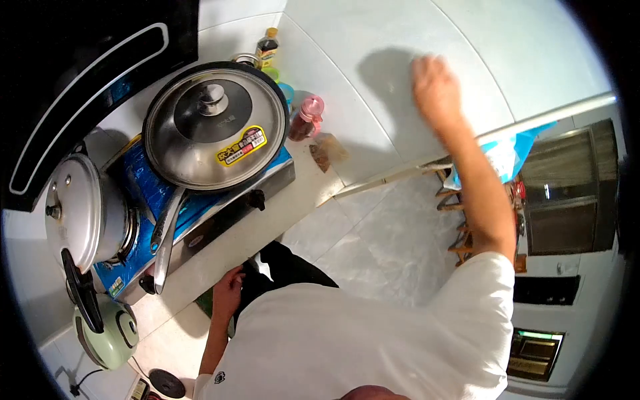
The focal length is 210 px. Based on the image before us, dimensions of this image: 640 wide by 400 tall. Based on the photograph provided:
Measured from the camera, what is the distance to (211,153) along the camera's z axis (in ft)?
1.311

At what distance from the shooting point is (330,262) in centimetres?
147.8

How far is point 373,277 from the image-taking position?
5.329 ft

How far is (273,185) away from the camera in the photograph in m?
0.577

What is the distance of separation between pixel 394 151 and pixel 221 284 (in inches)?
21.57

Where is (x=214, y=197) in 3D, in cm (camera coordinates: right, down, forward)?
(-26.0, -2.2, 46.2)

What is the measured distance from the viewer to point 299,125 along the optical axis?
0.650 metres

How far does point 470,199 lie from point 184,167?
54.3 centimetres

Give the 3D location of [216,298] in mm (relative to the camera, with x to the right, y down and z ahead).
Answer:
(-256, 228, 427)

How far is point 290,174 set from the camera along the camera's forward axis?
0.600 metres

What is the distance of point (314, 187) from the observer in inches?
27.37

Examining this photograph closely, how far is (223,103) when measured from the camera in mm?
328

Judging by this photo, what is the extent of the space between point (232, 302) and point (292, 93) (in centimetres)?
63.4

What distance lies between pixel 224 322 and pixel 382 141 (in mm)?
591

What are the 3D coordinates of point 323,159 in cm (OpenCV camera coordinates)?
(1.6, -16.2, 69.1)

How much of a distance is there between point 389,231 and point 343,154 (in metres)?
1.269

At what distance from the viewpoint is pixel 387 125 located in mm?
450

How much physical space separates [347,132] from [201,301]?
688 millimetres
